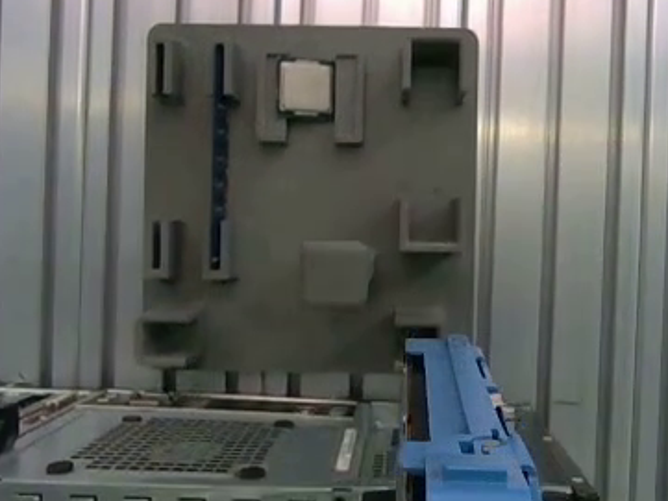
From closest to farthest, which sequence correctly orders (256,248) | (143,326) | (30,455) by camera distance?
1. (30,455)
2. (143,326)
3. (256,248)

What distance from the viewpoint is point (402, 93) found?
1.439ft

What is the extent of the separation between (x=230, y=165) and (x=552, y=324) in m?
0.23

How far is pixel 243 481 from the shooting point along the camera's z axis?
30.7cm

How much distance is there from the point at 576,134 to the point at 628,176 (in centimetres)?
4.3

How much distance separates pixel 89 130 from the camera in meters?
0.48

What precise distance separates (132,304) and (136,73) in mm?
148

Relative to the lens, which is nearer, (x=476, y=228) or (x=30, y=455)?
(x=30, y=455)

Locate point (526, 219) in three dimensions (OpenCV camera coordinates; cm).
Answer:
(12.3, -2.0, 45.9)

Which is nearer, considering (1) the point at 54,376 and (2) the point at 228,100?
(2) the point at 228,100

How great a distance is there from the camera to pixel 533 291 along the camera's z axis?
0.46 m

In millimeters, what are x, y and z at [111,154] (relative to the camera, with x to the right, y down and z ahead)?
(-141, -62, 487)

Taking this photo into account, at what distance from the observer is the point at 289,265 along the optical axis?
46.5 cm

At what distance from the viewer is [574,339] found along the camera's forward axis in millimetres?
456

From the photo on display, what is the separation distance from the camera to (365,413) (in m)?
0.44

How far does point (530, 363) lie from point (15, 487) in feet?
0.97

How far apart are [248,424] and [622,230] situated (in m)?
0.26

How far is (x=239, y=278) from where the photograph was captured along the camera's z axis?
18.43 inches

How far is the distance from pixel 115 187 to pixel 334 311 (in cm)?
16.2

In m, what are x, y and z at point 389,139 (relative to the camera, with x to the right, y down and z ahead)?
(0.035, -0.069, 0.457)

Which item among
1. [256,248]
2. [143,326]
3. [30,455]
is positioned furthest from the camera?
[256,248]

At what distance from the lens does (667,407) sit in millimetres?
451

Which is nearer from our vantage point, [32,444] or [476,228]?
[32,444]
